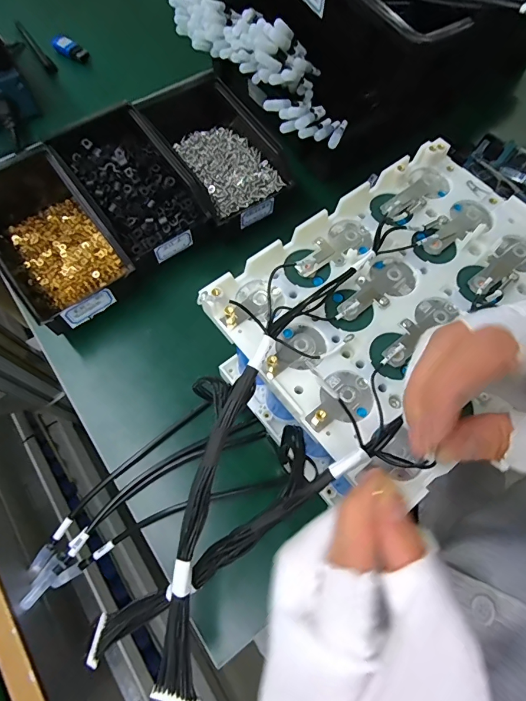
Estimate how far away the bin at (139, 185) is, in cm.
43.0
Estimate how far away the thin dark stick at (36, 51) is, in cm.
57.5
